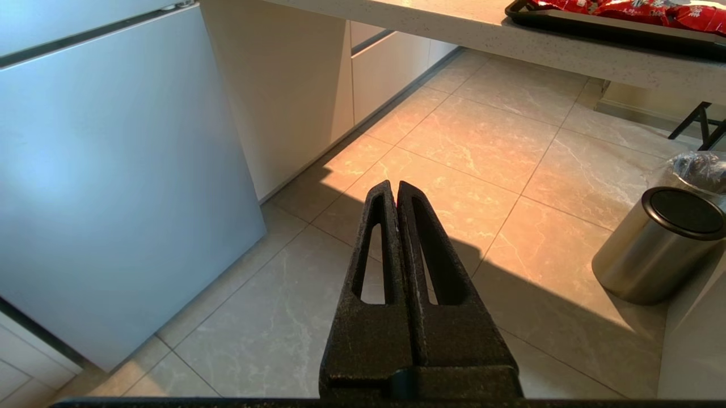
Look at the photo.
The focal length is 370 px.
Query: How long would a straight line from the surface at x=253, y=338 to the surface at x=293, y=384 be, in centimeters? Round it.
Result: I get 19 cm.
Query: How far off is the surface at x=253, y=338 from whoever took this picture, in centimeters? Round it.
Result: It's 111 cm away.
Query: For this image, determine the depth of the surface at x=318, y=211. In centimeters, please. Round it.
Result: Estimated at 148 cm.
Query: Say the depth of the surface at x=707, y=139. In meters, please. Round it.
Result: Estimated at 1.66 m.
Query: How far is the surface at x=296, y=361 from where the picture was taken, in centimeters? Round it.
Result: About 106 cm.
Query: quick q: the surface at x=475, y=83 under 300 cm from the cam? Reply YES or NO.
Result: YES
